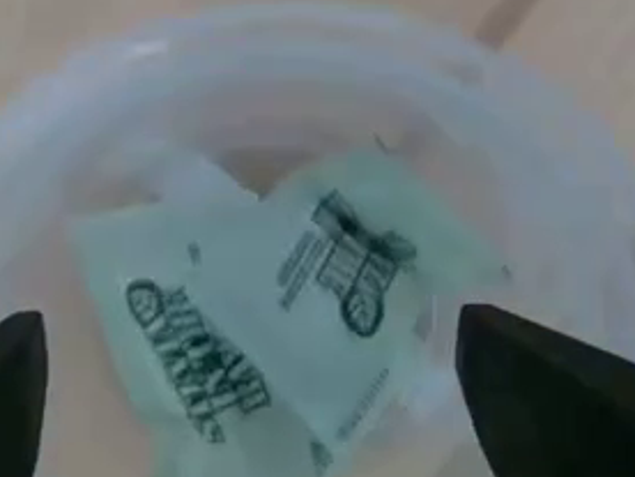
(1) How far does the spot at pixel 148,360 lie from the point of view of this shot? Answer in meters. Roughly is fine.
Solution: The spot at pixel 148,360 appears at a camera distance of 0.14 m.
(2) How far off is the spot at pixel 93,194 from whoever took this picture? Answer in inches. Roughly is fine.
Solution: The spot at pixel 93,194 sits 6 in from the camera.
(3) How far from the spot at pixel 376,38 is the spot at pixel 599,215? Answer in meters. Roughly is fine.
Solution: Between the spot at pixel 599,215 and the spot at pixel 376,38, the distance is 0.06 m.
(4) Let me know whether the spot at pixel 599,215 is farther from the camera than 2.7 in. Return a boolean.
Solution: True
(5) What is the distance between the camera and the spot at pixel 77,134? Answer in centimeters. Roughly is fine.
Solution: The spot at pixel 77,134 appears at a camera distance of 14 cm.
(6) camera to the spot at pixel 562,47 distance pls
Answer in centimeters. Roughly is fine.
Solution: The spot at pixel 562,47 sits 15 cm from the camera.
